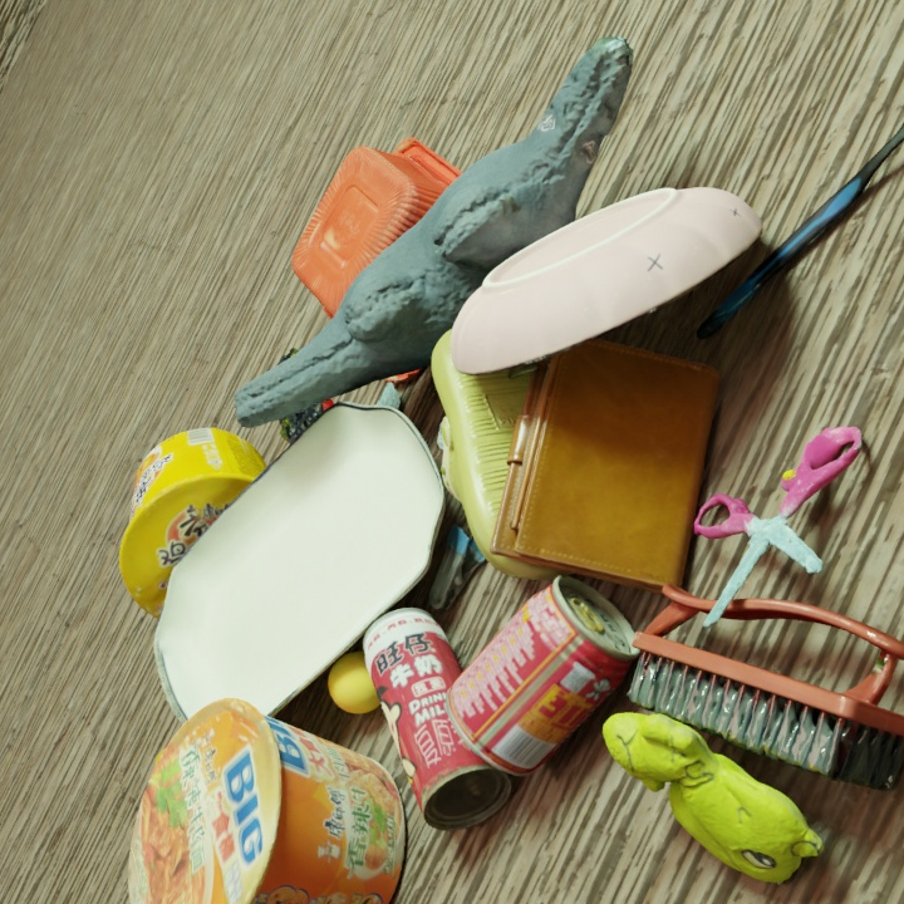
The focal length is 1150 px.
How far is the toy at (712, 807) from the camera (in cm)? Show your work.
Opposite edges: (610, 717), (801, 866)
Physical size ≈ 10.9 cm
Size in pixels = √((801 − 610)² + (866 − 717)²) = 242 px
Depth = focal length × physical size ÷ size in pixels = 1150 × 10.9 ÷ 242 = 51.8 cm
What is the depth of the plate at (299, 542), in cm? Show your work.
Opposite edges: (167, 701), (429, 448)
Physical size ≈ 25.0 cm
Size in pixels = √((429 − 167)² + (701 − 448)²) = 364 px
Depth = focal length × physical size ÷ size in pixels = 1150 × 25.0 ÷ 364 = 79.0 cm
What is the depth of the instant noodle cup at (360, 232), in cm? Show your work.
Opposite edges: (423, 144), (300, 281)
Physical size ≈ 14.5 cm
Size in pixels = √((423 − 300)² + (281 − 144)²) = 184 px
Depth = focal length × physical size ÷ size in pixels = 1150 × 14.5 ÷ 184 = 90.6 cm
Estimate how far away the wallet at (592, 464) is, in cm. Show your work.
Opposite edges: (628, 347), (584, 575)
Physical size ≈ 12.8 cm
Size in pixels = √((628 − 584)² + (575 − 347)²) = 232 px
Depth = focal length × physical size ÷ size in pixels = 1150 × 12.8 ÷ 232 = 63.4 cm
